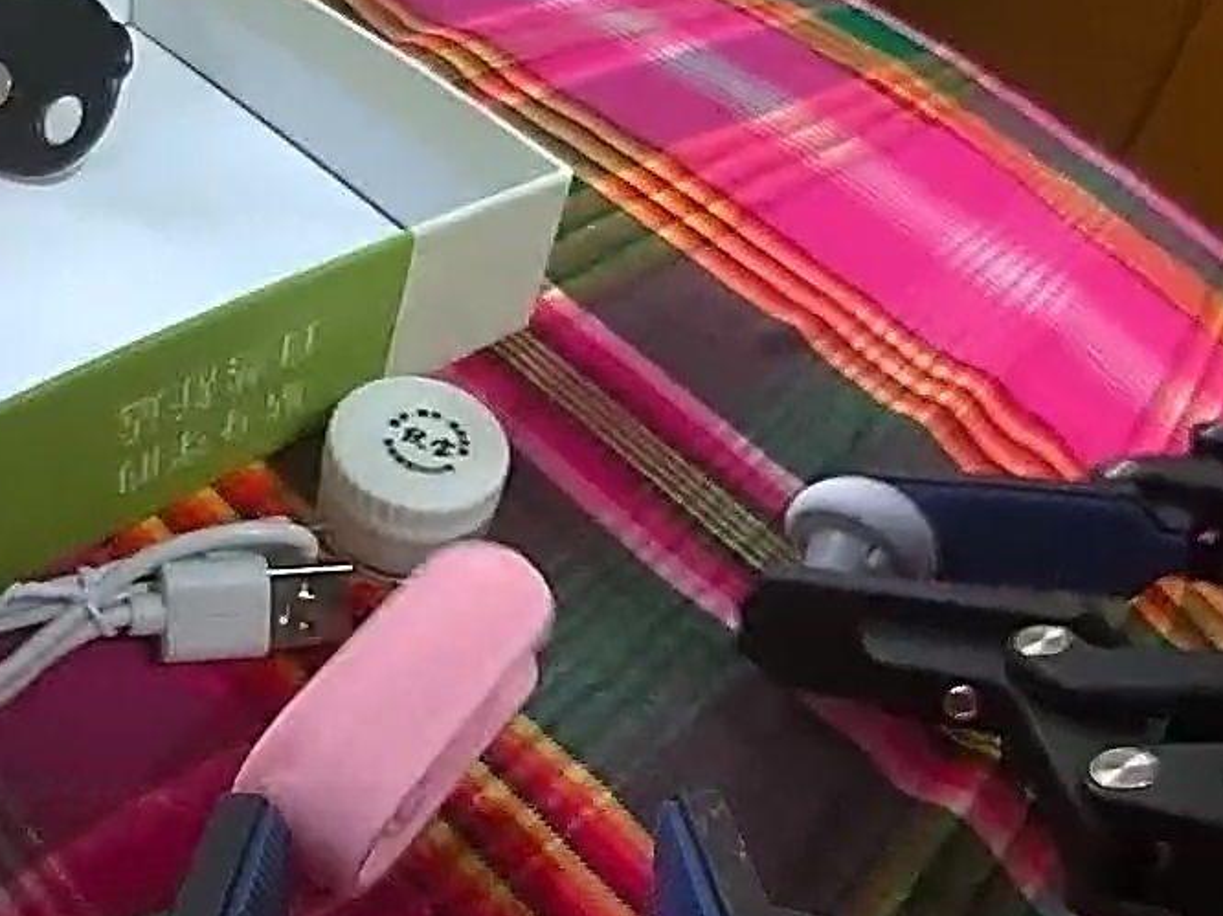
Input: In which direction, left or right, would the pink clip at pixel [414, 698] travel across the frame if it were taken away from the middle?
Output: Left.
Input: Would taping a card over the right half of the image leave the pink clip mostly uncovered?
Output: Yes.
